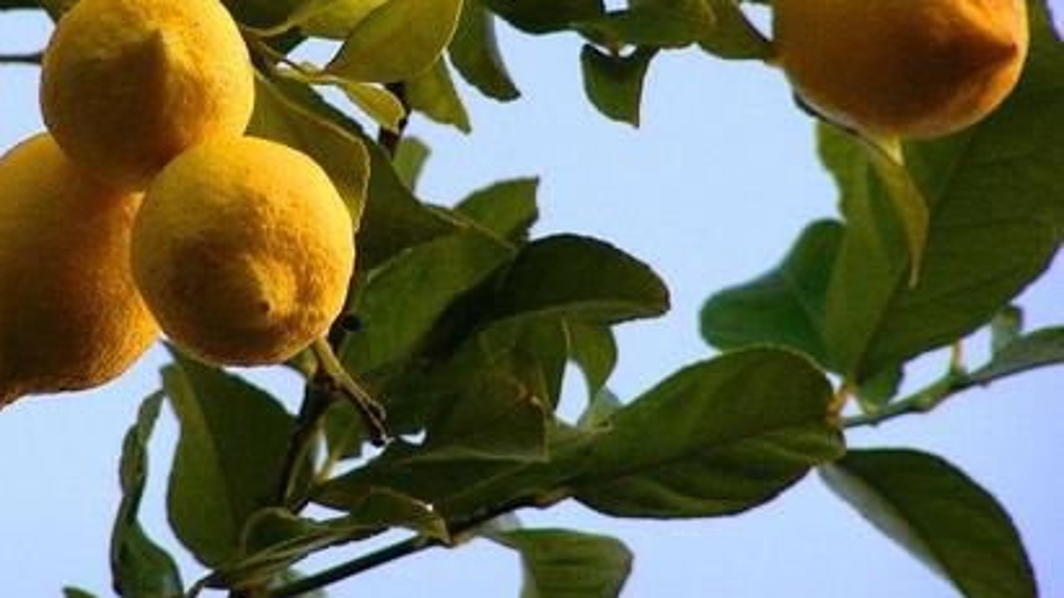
* **the green leaf seen at (x=713, y=438) z-depth:** 41.6 in.
* **viewer distance to the yellow lemon seen at (x=45, y=278):** 33.7 in.
* **the yellow lemon seen at (x=45, y=278) distance from the cluster of lemon seen at (x=146, y=210):** 1.9 in.
* **the cluster of lemon seen at (x=146, y=210) range from camera:** 32.5 in.
